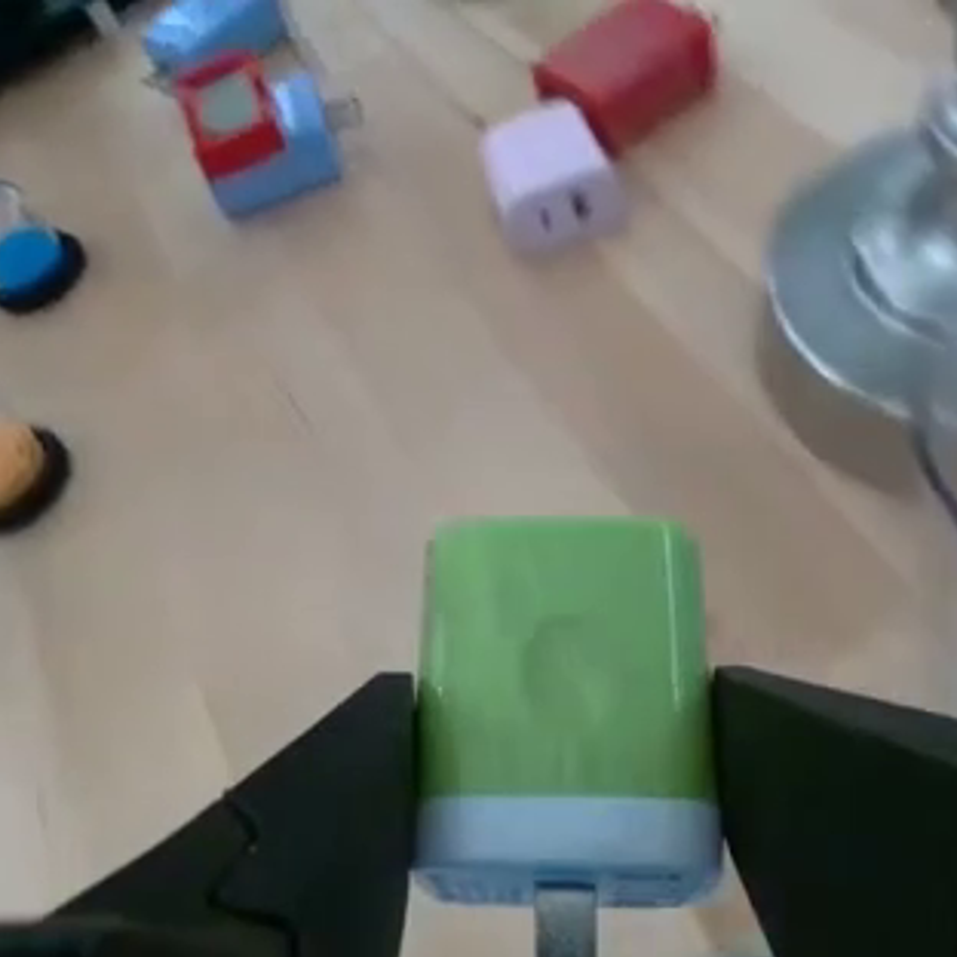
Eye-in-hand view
The physical width of the pink plug block at x=556, y=185 comes out to 0.04 metres.
Relative to the camera, the red plug block at x=630, y=65 sits at a depth of 0.37 metres.
